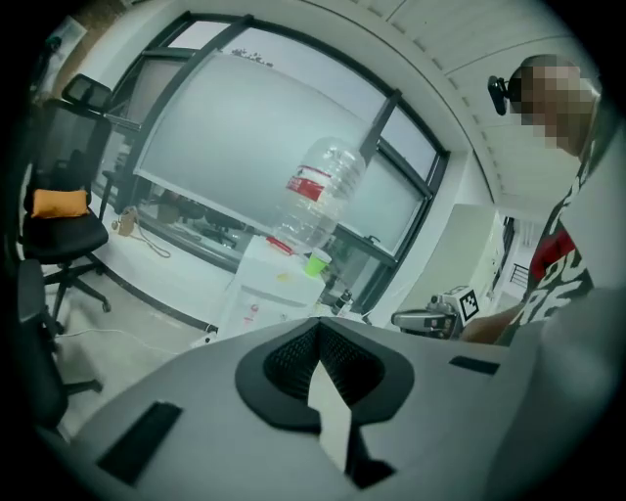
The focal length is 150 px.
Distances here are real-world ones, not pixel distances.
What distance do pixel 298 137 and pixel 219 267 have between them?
1.163 metres

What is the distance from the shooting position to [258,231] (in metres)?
1.112

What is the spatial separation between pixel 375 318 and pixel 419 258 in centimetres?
74.0

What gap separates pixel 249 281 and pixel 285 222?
230 millimetres

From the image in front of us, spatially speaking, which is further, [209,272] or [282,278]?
[209,272]

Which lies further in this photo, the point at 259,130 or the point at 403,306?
the point at 403,306

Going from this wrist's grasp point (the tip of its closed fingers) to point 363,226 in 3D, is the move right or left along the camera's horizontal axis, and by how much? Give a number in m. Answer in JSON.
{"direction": "right", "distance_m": 0.433}

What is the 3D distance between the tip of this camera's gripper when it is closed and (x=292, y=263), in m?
0.406

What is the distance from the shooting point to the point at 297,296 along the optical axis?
510 millimetres

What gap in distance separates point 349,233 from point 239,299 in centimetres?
98.1

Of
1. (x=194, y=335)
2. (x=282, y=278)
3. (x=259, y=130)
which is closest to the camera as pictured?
(x=282, y=278)

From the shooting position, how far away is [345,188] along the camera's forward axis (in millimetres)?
490

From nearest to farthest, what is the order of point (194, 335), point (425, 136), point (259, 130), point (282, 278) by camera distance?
point (282, 278) < point (194, 335) < point (259, 130) < point (425, 136)

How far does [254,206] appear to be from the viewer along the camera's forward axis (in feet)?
3.438

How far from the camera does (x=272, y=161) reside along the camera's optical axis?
3.219 ft

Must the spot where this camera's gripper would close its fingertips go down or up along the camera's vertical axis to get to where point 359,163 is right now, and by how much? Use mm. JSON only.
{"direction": "up", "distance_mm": 359}

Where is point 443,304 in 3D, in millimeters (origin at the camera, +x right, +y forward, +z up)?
(270, 239, -121)

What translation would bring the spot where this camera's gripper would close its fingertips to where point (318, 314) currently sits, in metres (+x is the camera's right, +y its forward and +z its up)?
(0.027, 1.088, -0.525)

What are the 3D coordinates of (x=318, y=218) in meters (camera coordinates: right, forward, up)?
(0.014, 0.494, 0.097)

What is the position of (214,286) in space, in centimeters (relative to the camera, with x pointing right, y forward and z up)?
(-65.8, 85.4, -25.9)

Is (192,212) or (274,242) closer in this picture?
(274,242)

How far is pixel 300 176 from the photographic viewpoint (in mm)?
478

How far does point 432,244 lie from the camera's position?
3.766 ft

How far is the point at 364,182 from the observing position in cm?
116.6

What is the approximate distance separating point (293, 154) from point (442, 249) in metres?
1.455

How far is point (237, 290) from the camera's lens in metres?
0.448

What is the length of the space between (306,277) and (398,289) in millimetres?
1203
